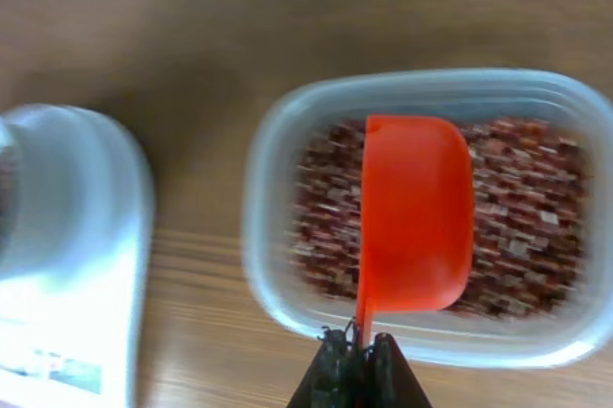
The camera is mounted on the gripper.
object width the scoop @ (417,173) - 2.8 cm
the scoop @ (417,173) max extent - 5.0 cm
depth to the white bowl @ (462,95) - 18.7 cm
